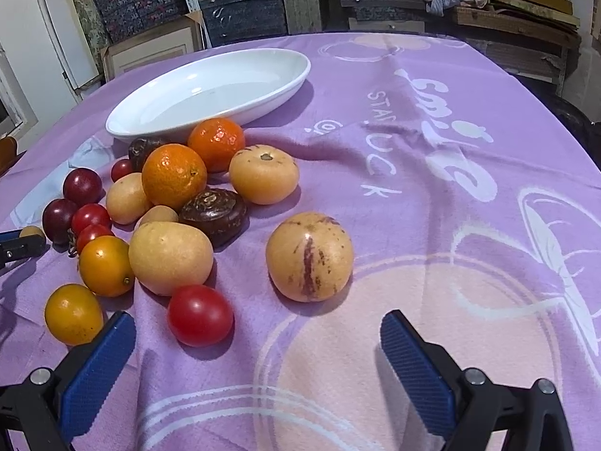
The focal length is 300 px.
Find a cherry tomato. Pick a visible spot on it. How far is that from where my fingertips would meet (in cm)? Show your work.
Where the fingertips would meet: at (260, 312), depth ~ 12.9 cm
Cherry tomato: at (199, 314), depth ~ 12.9 cm
Forward = object depth - fingertip depth = 12.9 - 12.9 = 0.0 cm
Right of the fingertips ~ -2.7 cm
Down from the fingertips ~ 0.2 cm
Distance = sqrt(forward**2 + right**2 + down**2) = sqrt(0.0**2 + (-2.7)**2 + 0.2**2) = 2.7 cm
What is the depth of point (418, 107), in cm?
22.8
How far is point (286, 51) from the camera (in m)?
0.351
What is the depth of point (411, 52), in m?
0.388
